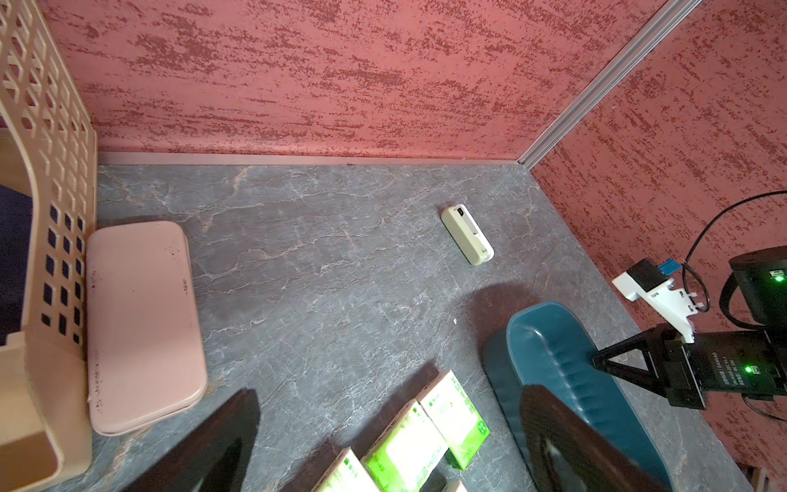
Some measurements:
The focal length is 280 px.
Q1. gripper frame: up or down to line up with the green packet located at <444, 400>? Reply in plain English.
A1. In the gripper's frame, the vertical direction toward the green packet located at <444, 400> is down.

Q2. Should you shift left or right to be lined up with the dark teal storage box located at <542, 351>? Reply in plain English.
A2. The lateral correction needed for the dark teal storage box is to the right.

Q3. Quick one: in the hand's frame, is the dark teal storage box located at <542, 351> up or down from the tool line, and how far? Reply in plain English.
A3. For the arm to point straight at the dark teal storage box located at <542, 351>, its up/down shift in the gripper frame is 25 cm down.

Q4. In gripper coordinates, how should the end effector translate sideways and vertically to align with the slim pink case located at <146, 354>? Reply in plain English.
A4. Aligning the claw with the slim pink case located at <146, 354> in the end effector's frame takes 19 cm left and 8 cm down.

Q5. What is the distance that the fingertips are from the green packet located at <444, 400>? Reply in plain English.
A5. The distance separating the green packet located at <444, 400> from the fingertips is 24 cm.

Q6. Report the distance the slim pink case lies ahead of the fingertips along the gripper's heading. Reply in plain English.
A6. Counting only the direction the gripper points, the slim pink case is ahead of the jaw tips by 10 cm.

